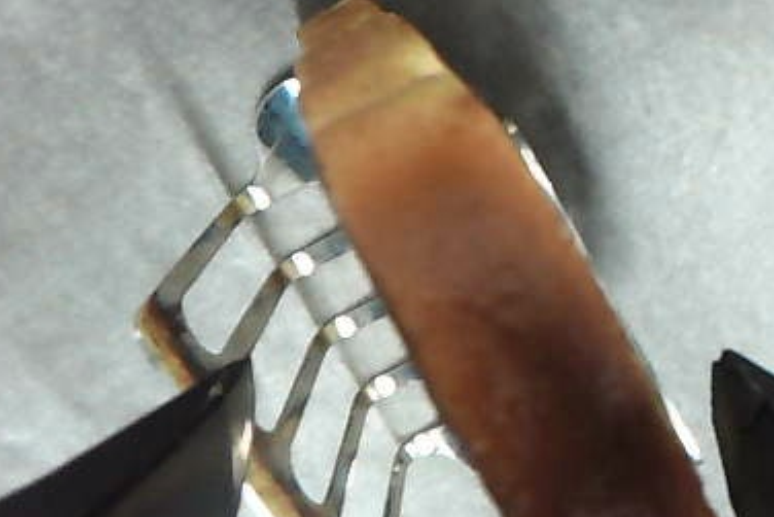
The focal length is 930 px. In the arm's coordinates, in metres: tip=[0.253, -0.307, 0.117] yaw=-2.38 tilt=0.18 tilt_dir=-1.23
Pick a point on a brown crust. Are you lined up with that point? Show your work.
Brown crust: pixel (490, 384)
Spot straight below the gripper: (492, 421)
Gap right in the picture ≈ 0.000 m
Gap up in the picture ≈ 0.011 m
Picture right, in the arm's axes = (cos(yaw), sin(yaw)) = (cos(-2.38), sin(-2.38)) = (-0.724, -0.690)
Picture up, in the arm's axes = (-sin(yaw), cos(yaw)) = (0.690, -0.724)
Move = gap right × picture right + gap up × picture up = 0.000 × (-0.724, -0.690) + 0.011 × (0.690, -0.724) = (0.008, -0.008) m
Target = tip + move = (0.253, -0.307) + (0.008, -0.008) = (0.261, -0.315) m
Distance to move = √(0.008² + (-0.008)²) = 0.011 m
Lined up (within 0.02 m)? 0.011 < 0.02, so yes
